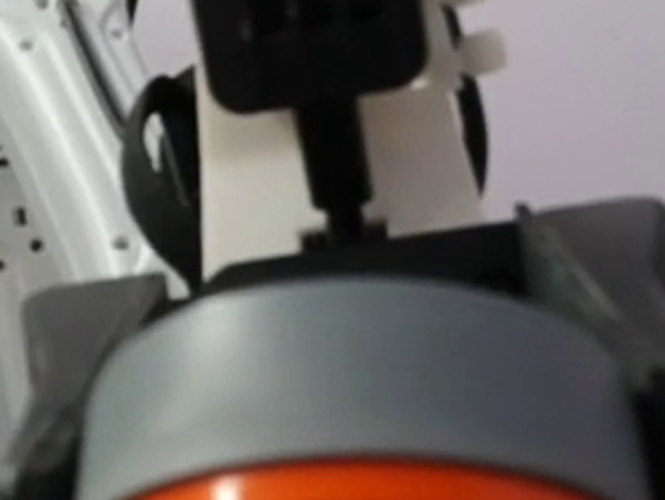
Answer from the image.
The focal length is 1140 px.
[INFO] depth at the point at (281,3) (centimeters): 17
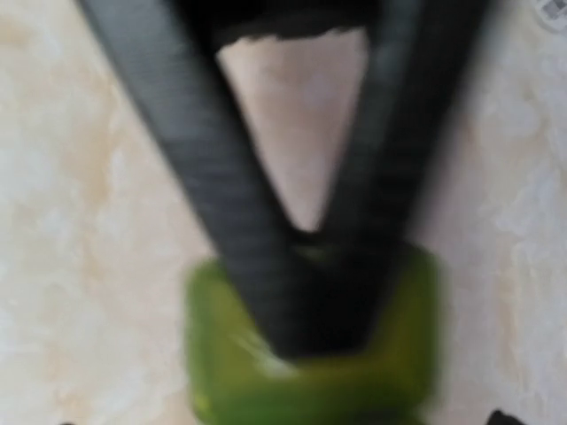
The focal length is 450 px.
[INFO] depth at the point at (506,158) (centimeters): 22
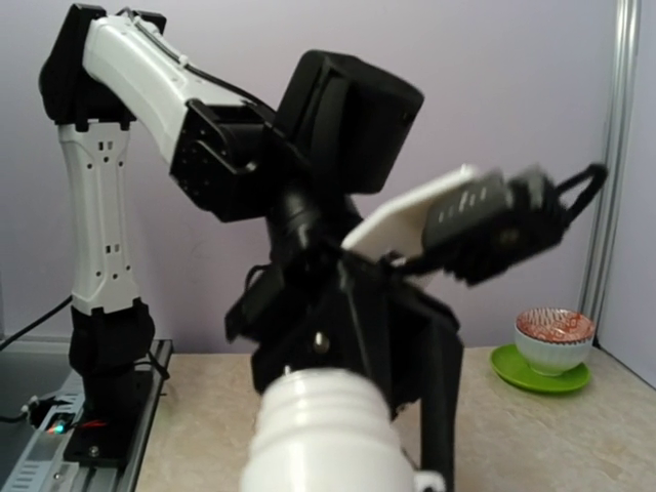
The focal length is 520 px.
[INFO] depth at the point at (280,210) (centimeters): 29
